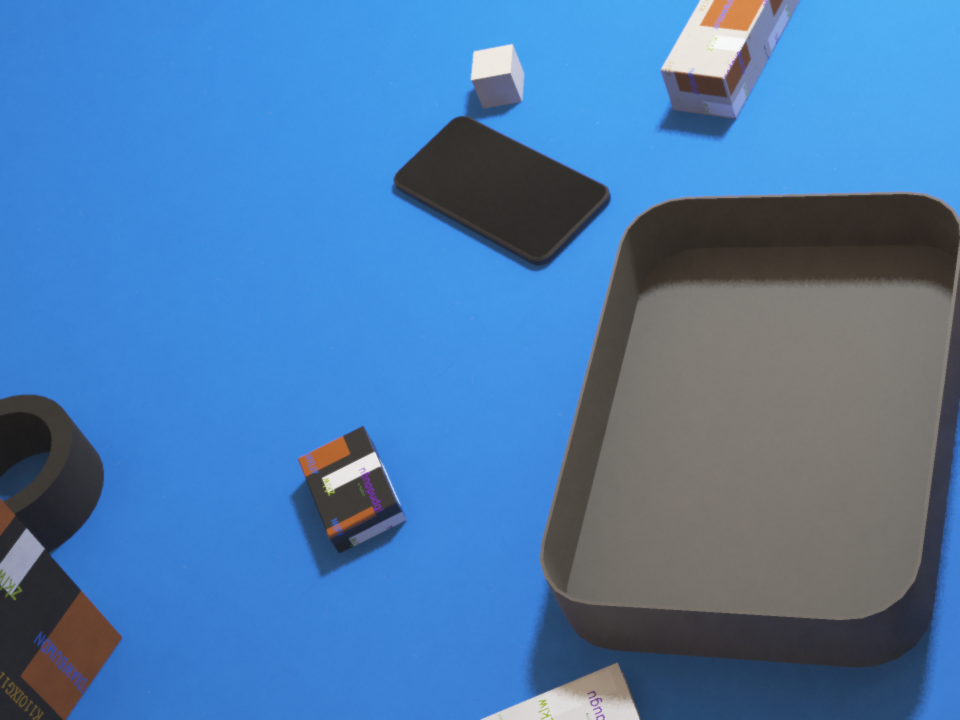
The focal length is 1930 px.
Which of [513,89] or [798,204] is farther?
[513,89]

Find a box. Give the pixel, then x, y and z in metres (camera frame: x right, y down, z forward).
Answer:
(351, 489), at (-0.081, 0.082, 1.224)

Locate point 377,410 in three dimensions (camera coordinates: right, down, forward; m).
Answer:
(-0.068, 0.034, 1.287)

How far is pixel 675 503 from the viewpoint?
1164 mm

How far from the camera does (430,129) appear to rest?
144.2cm

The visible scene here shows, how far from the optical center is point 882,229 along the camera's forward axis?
4.018 feet

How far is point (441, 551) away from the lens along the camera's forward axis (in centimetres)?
119.9

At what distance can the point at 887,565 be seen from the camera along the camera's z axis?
3.588 feet

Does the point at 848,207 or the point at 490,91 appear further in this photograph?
the point at 490,91

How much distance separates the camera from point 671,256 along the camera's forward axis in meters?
1.287

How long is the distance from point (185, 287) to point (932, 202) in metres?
0.547

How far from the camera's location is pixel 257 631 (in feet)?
3.953

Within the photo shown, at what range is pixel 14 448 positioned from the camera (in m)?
1.350

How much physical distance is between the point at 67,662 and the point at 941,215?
0.606 metres

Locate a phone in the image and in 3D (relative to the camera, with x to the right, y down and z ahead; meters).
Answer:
(502, 189), at (0.016, -0.121, 1.367)

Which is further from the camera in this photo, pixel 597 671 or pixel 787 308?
pixel 787 308

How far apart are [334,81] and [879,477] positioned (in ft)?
1.932

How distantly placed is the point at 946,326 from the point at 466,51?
474mm

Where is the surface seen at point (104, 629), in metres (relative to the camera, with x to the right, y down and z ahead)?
(-0.237, 0.170, 1.217)
